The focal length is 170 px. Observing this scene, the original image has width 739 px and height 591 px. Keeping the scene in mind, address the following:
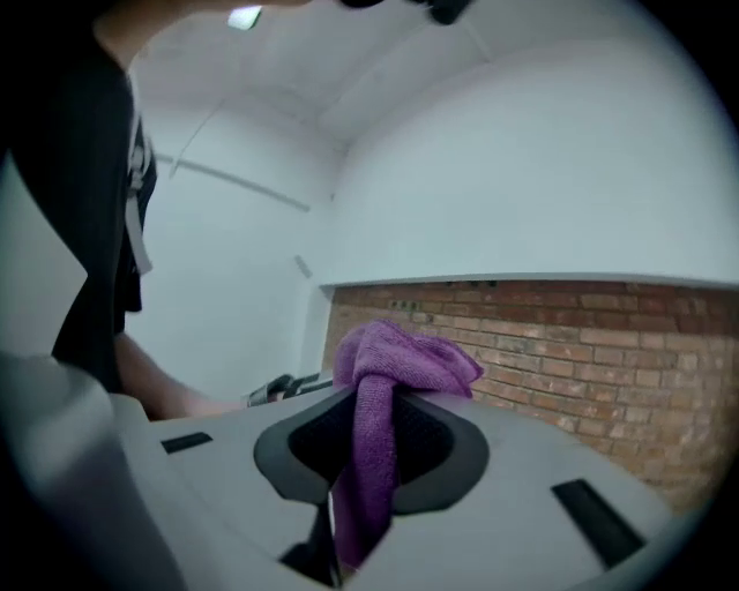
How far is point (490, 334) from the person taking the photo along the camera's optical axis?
60.4 centimetres

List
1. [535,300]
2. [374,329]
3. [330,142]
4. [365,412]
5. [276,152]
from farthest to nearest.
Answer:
[330,142] → [276,152] → [535,300] → [374,329] → [365,412]

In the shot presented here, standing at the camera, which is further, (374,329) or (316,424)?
(374,329)

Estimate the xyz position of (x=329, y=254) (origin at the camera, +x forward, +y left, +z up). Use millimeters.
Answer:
(1383, 357, 364)

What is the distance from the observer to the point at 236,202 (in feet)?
3.446

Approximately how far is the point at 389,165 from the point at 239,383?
1.946 metres

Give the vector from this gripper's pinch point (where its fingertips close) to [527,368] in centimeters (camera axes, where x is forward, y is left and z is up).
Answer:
(37.1, -55.6, -19.7)

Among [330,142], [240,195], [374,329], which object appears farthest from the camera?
[330,142]

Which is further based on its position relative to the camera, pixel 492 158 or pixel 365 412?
pixel 492 158

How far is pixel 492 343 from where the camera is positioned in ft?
1.936

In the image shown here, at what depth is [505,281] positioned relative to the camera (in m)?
0.591

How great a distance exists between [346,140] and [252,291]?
192.3 cm

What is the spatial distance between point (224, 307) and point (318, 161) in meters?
1.612

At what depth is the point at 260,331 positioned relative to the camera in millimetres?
1207

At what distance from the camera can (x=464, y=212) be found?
605 millimetres

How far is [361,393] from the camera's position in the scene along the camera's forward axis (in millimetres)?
94

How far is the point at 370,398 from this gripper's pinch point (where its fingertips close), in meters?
0.017

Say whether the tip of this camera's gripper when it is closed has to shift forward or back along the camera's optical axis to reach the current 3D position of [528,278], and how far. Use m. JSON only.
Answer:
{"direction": "forward", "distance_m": 0.365}

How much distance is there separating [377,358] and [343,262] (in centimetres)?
115.4

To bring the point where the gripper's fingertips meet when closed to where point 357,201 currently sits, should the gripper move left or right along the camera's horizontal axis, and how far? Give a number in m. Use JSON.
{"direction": "left", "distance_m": 0.114}

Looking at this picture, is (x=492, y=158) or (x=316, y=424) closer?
(x=316, y=424)

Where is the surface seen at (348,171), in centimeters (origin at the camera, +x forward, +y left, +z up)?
(148.1, 24.6, 125.2)

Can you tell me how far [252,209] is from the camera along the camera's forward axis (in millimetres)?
1135

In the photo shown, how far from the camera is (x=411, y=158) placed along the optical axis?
86.9cm

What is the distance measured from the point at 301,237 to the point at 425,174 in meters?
1.097

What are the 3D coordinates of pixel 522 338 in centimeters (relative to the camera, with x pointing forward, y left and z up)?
(51.2, -54.2, -14.5)

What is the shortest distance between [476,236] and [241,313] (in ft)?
4.933
